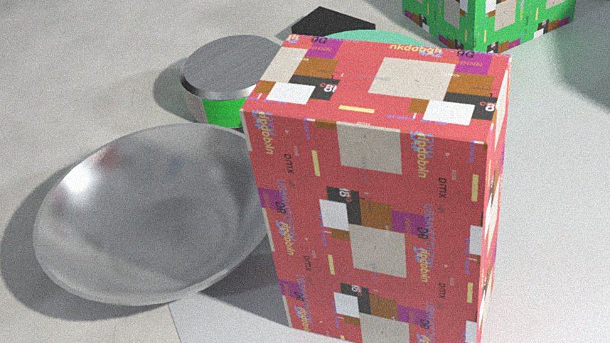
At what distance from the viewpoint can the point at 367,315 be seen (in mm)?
384

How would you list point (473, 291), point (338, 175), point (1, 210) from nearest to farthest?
point (338, 175) → point (473, 291) → point (1, 210)

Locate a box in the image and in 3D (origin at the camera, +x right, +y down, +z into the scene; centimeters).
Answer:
(382, 187), at (3.3, 0.7, 31.5)

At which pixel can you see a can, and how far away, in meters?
[225, 77], 0.552 meters

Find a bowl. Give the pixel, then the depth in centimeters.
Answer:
[151, 216], 49.6 centimeters

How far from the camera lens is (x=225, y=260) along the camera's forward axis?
1.486ft

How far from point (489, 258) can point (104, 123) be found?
13.60 inches

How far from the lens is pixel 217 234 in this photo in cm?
47.5

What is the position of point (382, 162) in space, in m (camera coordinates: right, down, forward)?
(0.032, -0.004, 0.305)

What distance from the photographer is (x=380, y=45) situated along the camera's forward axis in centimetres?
33.5

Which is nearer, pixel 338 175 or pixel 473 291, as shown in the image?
pixel 338 175

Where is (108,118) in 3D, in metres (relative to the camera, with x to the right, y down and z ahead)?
(-0.159, -0.042, 0.592)

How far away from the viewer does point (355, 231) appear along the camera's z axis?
1.120 ft

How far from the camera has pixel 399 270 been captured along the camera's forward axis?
0.350 meters

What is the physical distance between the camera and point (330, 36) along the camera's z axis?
0.551 m

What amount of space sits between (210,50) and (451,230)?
0.321 metres

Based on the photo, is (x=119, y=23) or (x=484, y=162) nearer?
(x=484, y=162)

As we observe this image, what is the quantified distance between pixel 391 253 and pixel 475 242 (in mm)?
42

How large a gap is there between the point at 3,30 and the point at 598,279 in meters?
0.590

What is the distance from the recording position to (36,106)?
617 millimetres
